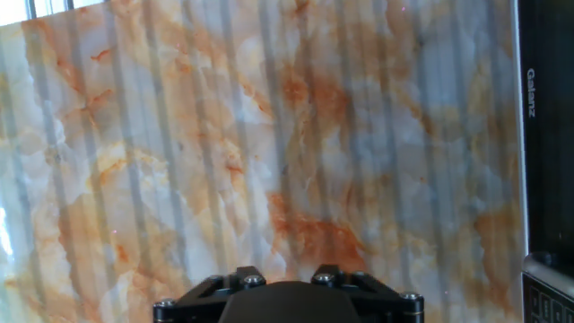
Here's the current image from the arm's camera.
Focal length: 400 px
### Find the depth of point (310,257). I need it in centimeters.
45.4 cm.

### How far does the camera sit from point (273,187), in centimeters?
44.8 cm.

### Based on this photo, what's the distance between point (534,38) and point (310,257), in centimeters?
31.5 cm.

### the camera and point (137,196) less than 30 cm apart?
Nope.

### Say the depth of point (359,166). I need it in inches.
17.6 in.

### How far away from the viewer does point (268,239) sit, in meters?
0.451 m.

